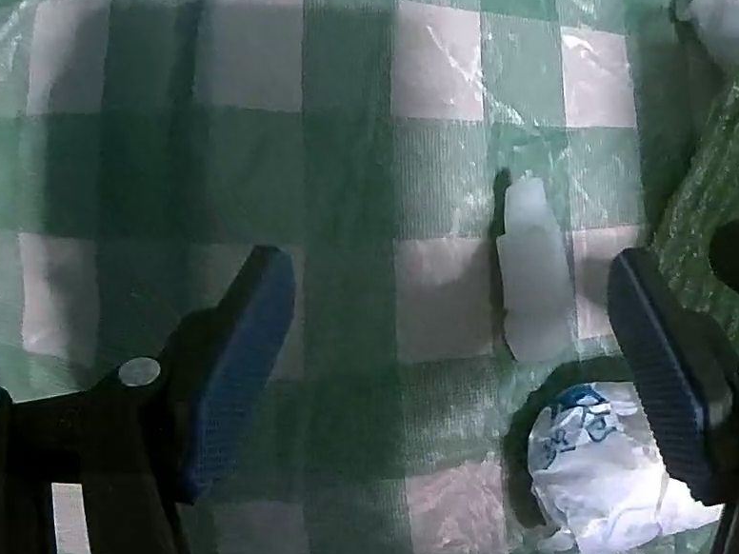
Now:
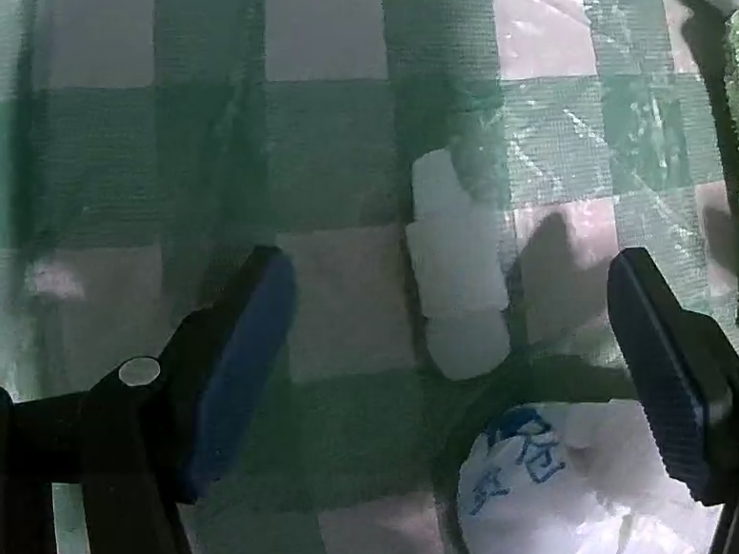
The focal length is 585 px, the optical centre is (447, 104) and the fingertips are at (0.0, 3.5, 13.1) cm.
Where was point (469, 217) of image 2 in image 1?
[548, 233]
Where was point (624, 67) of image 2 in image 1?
[657, 123]
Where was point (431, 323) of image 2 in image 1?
[509, 317]
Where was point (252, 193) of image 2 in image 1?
[378, 207]
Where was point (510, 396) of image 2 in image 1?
[568, 379]
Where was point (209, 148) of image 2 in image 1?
[344, 167]
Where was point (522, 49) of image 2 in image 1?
[582, 104]
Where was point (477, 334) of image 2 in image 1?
[545, 327]
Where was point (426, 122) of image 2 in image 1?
[509, 157]
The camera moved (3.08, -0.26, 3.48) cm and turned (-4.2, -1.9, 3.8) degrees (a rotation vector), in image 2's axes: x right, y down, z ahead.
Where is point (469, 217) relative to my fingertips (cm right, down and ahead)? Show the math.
Same point in image 1: (548, 233)
Lens distortion: small
Corrected for the turn = (548, 233) rotated by (4.2, 1.9, -3.8) degrees = (574, 182)
Shift in x = 574 - 469 = 105 px
Pixels from centre = 574 - 447 = 127 px
Depth = (focal length · move right - pixels from centre · move ahead) / shift = (585 · 3.08 - 127 · 3.48) / 105 = (1801.8 - 441.96) / 105 = 1359.84 / 105 = 13.0 cm
Right of the camera = (x - centre x) · depth / focal length = (469 - 447) · 13.0 / 585 = 0.5 cm
Down from the camera = (y - centre y) · depth / focal length = (217 - 104) · 13.0 / 585 = 2.5 cm
From the fingertips = (right, down, depth) - fingertips = (0.5, 2.5, 13.0) - (0.0, 3.5, 13.1) = (0.5, -1.0, -0.1) cm
Between the fingers? yes
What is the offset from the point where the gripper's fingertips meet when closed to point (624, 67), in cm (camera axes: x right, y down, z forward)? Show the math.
Same point in image 1: (657, 123)
Lens distortion: too large to triangulate
Estimated depth ≈ 16.2 cm
Right of the camera ≈ 5.1 cm
Down from the camera ≈ -1.1 cm
From the fingertips = (right, down, depth) - fingertips = (5.1, -1.1, 16.2) - (0.0, 3.5, 13.1) = (5.1, -4.6, 3.1) cm
Between the fingers? no
